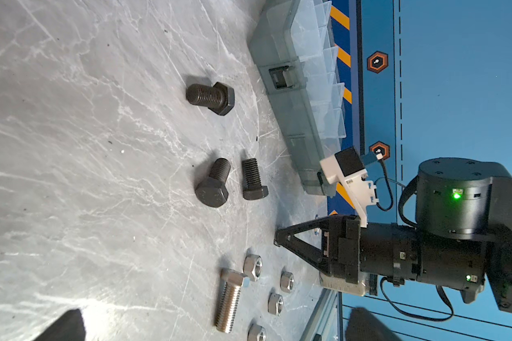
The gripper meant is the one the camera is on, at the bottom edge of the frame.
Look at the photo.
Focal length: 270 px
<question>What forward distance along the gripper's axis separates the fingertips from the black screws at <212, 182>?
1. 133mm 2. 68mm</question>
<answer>1</answer>
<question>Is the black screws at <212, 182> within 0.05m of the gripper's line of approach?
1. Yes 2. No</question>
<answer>1</answer>
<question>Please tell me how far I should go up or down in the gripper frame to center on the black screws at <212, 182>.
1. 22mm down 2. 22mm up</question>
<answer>1</answer>
